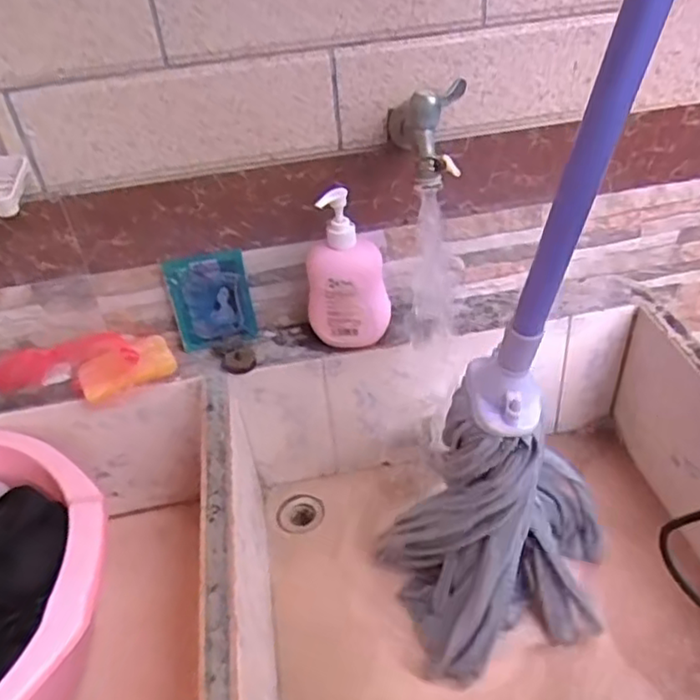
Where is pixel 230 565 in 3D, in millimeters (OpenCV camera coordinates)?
(-101, 183, 562)

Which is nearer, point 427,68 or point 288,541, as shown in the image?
point 427,68

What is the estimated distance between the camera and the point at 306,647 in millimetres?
708

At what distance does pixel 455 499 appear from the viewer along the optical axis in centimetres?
63.7

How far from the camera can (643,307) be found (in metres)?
0.800

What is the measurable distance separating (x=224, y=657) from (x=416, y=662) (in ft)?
0.865

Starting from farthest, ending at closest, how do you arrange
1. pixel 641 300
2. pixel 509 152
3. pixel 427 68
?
pixel 641 300
pixel 509 152
pixel 427 68

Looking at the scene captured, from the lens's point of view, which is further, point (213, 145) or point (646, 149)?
point (646, 149)

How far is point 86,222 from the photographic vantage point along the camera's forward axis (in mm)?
702

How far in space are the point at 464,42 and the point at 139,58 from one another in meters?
0.311

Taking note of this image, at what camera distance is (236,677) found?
486 millimetres

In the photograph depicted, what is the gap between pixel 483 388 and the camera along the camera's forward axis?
0.574 meters

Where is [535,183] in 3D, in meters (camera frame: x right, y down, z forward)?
(0.215, -0.194, 0.769)

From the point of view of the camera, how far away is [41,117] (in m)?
0.631

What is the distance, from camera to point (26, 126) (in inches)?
24.93

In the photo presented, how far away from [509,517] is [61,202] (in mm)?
554

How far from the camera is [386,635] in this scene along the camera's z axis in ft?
2.321

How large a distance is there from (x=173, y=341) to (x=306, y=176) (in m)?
0.262

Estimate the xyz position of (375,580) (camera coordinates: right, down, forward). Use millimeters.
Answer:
(29, 264, 757)

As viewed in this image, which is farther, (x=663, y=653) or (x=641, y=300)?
(x=641, y=300)

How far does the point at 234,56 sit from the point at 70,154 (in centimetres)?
19.1

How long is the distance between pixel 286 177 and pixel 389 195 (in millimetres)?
119

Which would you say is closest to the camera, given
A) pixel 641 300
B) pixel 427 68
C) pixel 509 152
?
pixel 427 68
